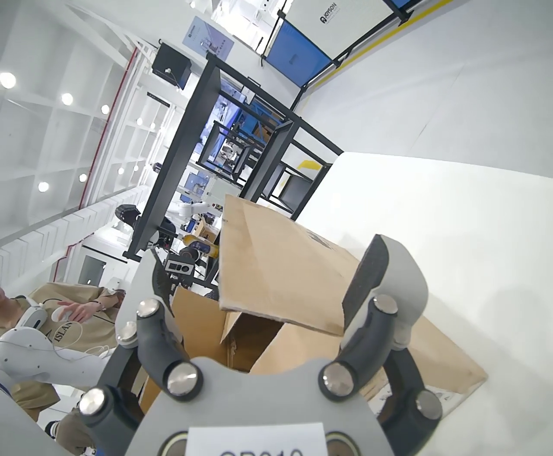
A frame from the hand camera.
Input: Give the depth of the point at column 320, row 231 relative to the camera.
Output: Approx. 22 inches
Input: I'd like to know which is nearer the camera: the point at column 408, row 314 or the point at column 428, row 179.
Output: The point at column 408, row 314
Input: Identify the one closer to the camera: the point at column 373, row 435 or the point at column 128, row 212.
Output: The point at column 373, row 435
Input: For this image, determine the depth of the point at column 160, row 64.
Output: Approx. 124 inches
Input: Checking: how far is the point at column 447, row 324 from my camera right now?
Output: Approx. 9 inches
